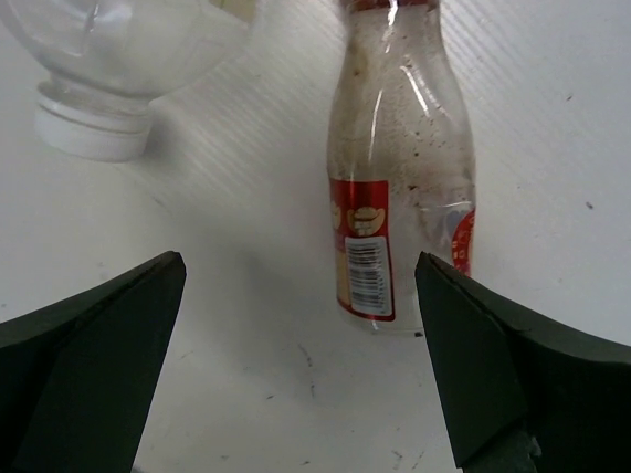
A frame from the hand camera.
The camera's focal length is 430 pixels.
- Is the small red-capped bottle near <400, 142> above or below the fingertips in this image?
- In the image, the small red-capped bottle near <400, 142> is above the fingertips.
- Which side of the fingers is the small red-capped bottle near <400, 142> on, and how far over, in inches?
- Looks like 1.4in to the right.
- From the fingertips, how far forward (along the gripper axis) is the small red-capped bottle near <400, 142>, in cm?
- 3.9cm more.
